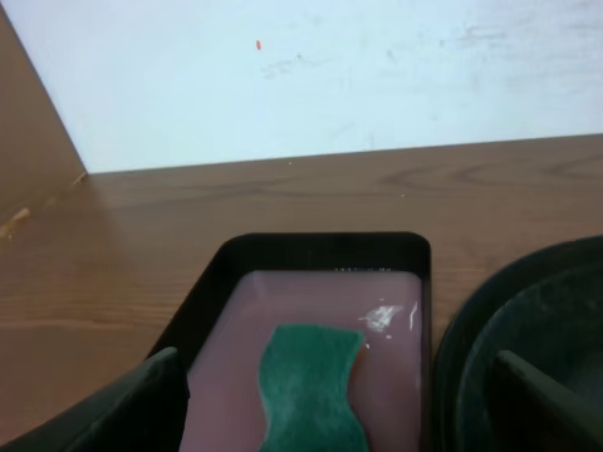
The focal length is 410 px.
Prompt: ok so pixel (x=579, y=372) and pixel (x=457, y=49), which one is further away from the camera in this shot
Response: pixel (x=457, y=49)

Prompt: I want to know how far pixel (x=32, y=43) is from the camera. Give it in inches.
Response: about 24.3 in

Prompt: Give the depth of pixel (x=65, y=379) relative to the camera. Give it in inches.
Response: about 13.3 in

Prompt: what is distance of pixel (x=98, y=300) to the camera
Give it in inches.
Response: about 16.5 in

